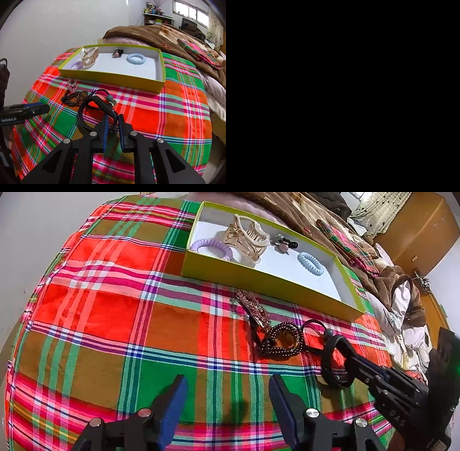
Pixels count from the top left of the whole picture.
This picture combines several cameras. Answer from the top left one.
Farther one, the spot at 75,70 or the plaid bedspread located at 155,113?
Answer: The spot at 75,70 is the farther one.
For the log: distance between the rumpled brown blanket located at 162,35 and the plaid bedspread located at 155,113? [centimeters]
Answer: Roughly 60.9 centimetres in a straight line.
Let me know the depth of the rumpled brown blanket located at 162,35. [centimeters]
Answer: Roughly 43.1 centimetres.
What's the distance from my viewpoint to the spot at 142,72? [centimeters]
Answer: About 19.6 centimetres from the camera.
